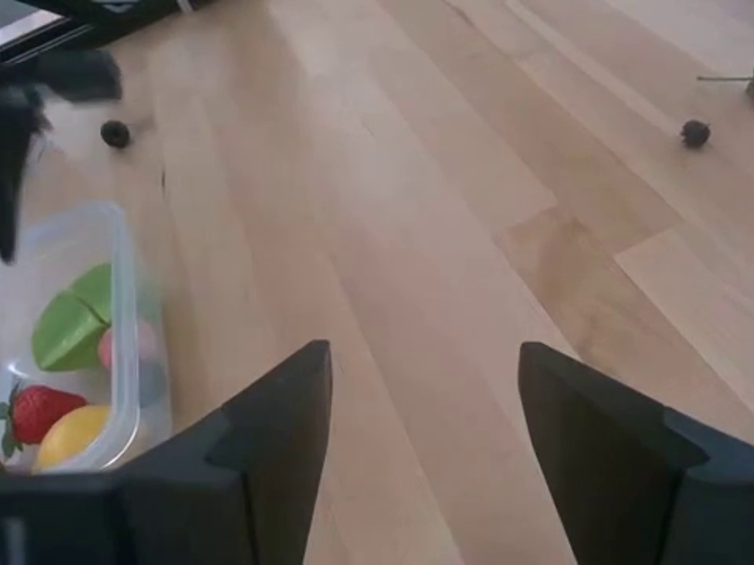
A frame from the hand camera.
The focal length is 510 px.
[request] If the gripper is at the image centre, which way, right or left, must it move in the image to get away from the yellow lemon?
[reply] right
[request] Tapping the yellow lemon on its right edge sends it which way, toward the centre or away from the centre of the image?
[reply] away from the centre
